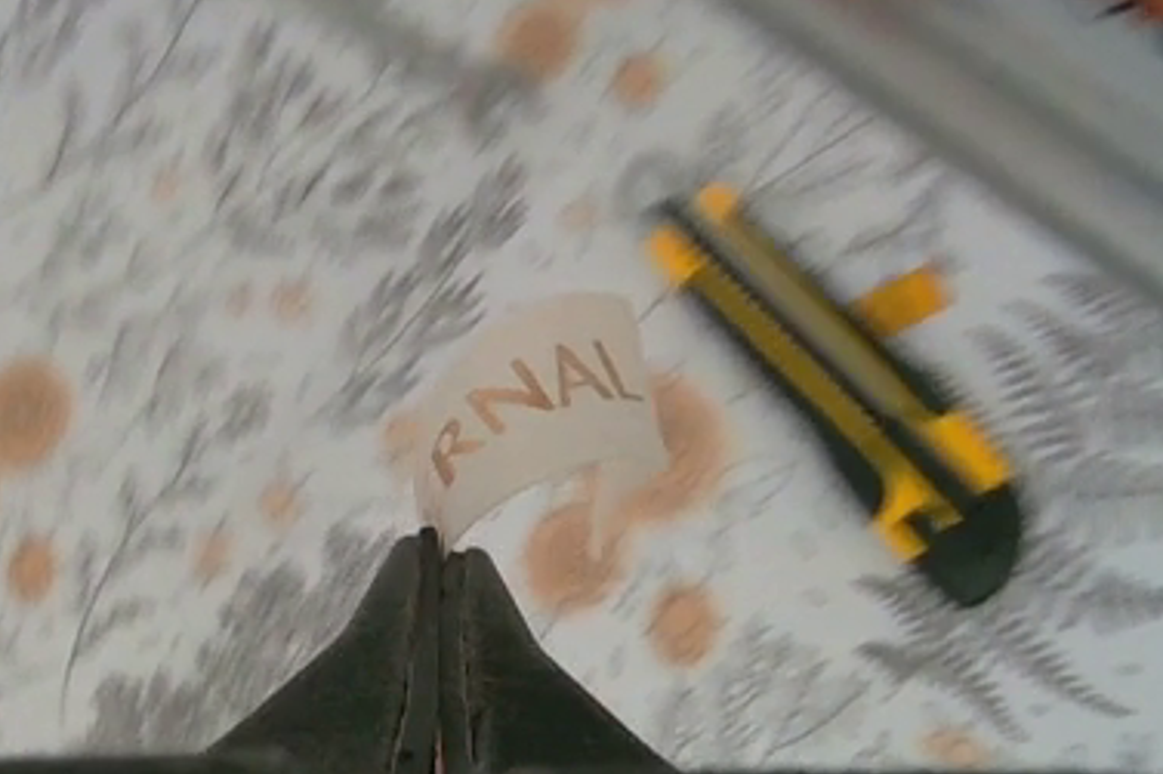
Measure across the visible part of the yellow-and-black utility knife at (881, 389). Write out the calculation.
Physical size ≈ 13.7 cm
Edges: (717, 186), (1017, 557)
Apparent size = √((1017 - 717)² + (557 - 186)²) = 477 px
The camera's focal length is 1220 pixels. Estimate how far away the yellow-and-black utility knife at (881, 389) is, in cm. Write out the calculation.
Distance = focal length × physical size / apparent size = 1220 × 13.7 / 477 = 35.0 cm
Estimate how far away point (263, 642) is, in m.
0.39
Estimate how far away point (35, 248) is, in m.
0.44
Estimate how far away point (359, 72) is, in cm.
42.1
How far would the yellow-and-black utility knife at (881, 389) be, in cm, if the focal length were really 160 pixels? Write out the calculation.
Distance = focal length × physical size / apparent size = 160 × 13.7 / 477 = 4.6 cm
